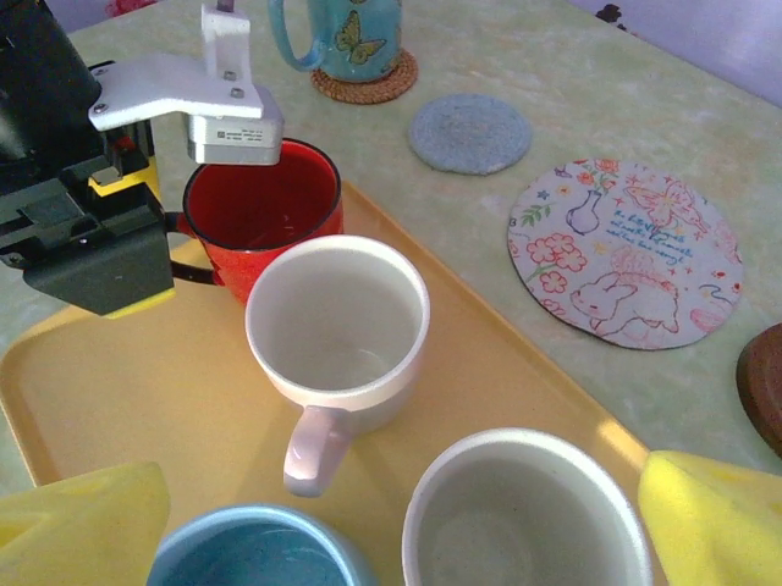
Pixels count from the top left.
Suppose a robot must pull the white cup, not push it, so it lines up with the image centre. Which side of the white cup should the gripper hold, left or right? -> left
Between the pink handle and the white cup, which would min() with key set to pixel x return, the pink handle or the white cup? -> the pink handle
